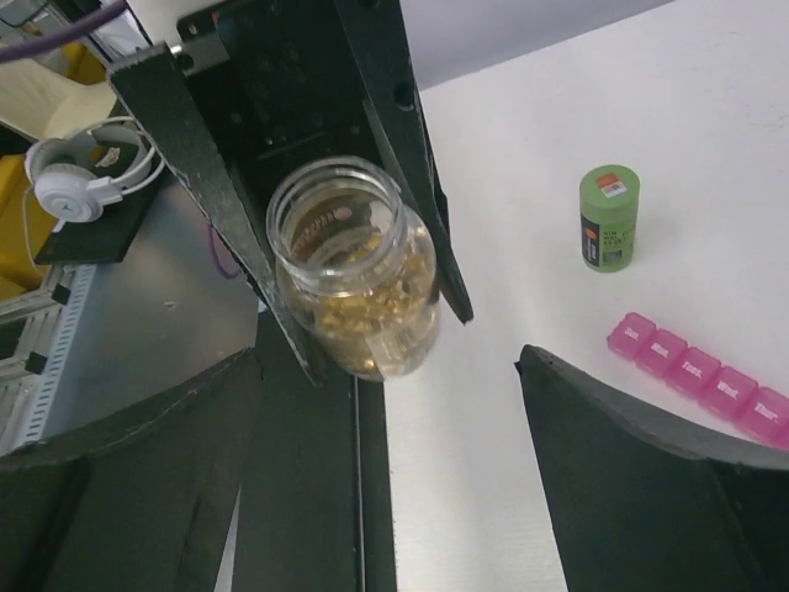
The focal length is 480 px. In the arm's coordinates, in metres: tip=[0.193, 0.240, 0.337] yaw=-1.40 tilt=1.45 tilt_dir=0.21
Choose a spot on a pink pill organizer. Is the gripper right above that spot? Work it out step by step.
Pink pill organizer: pixel (703, 376)
Going straight down, the gripper lands at: (391, 358)
Gap right in the image ≈ 0.164 m
Gap up in the image ≈ 0.090 m (measured parallel to the ground, though from here the point appears below the landing spot)
Image right, in the arm's axes = (cos(yaw), sin(yaw)) = (cos(-1.40), sin(-1.40)) = (0.170, -0.985)
Image up, in the arm's axes = (-sin(yaw), cos(yaw)) = (0.985, 0.170)
Move = gap right × image right + gap up × image up = 0.164 × (0.170, -0.985) + 0.090 × (0.985, 0.170) = (0.117, -0.146) m
Target = tip + move = (0.193, 0.240) + (0.117, -0.146) = (0.310, 0.094) m
Length of the move = √(0.117² + (-0.146)²) = 0.187 m
Lined up (within 0.02 m)? 0.187 ≥ 0.02, so no
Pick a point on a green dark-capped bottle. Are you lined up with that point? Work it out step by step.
Green dark-capped bottle: pixel (609, 217)
Going straight down, the gripper lands at: (391, 358)
Gap right in the image ≈ 0.118 m
Gap up in the image ≈ 0.218 m
Image right, in the arm's axes = (cos(yaw), sin(yaw)) = (cos(-1.40), sin(-1.40)) = (0.170, -0.985)
Image up, in the arm's axes = (-sin(yaw), cos(yaw)) = (0.985, 0.170)
Move = gap right × image right + gap up × image up = 0.118 × (0.170, -0.985) + 0.218 × (0.985, 0.170) = (0.235, -0.079) m
Target = tip + move = (0.193, 0.240) + (0.235, -0.079) = (0.428, 0.161) m
Length of the move = √(0.235² + (-0.079)²) = 0.248 m
Lined up (within 0.02 m)? 0.248 ≥ 0.02, so no
